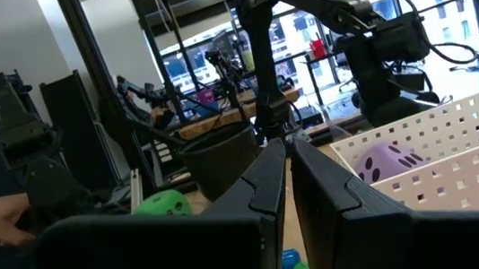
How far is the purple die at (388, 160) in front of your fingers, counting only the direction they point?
207 millimetres
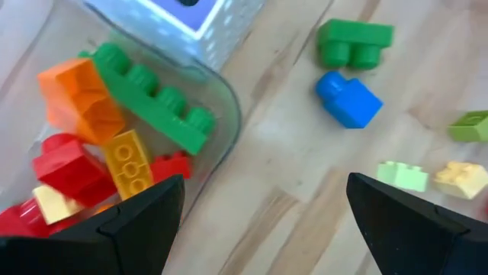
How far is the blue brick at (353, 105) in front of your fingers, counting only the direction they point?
130 millimetres
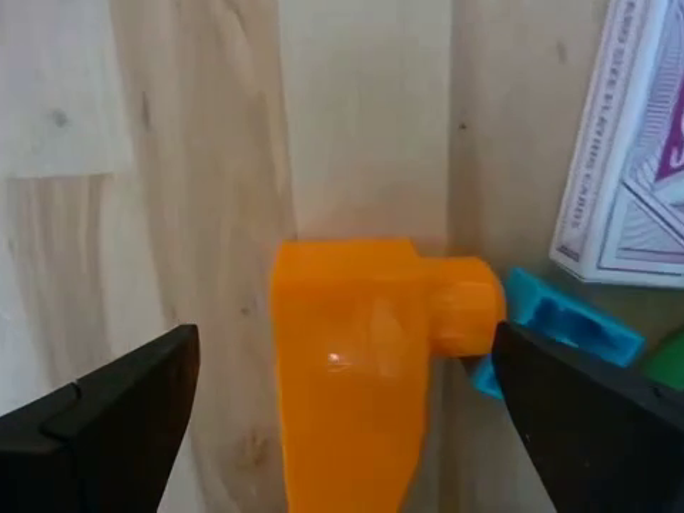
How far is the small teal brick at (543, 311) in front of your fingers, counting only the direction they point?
10 millimetres
